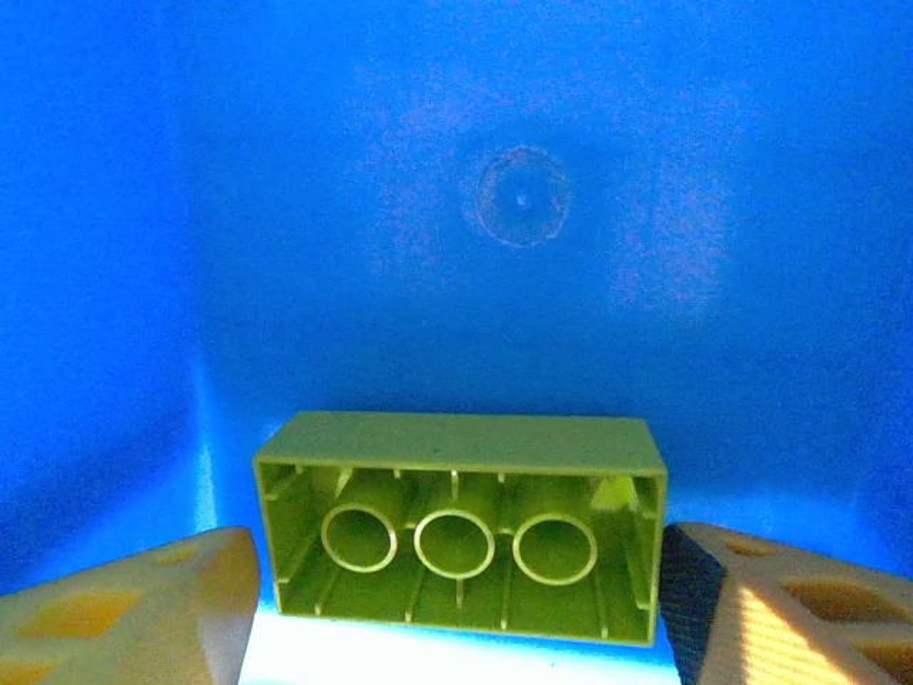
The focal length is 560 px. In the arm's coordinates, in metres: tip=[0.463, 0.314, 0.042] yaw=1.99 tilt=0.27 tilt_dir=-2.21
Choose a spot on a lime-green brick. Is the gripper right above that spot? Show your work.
Lime-green brick: pixel (457, 528)
Going straight down, the gripper lands at: (458, 555)
Offset right in the image ≈ -0.001 m
Offset up in the image ≈ 0.003 m
Image right, in the arm's axes = (cos(yaw), sin(yaw)) = (cos(1.99), sin(1.99)) = (-0.407, 0.913)
Image up, in the arm's axes = (-sin(yaw), cos(yaw)) = (-0.913, -0.407)
Move = offset right × image right + offset up × image up = -0.001 × (-0.407, 0.913) + 0.003 × (-0.913, -0.407) = (-0.002, -0.002) m
New position = tip + move = (0.463, 0.314) + (-0.002, -0.002) = (0.461, 0.312) m
Distance to move = √((-0.002)² + (-0.002)²) = 0.003 m
Lined up (within 0.02 m)? 0.003 < 0.02, so yes
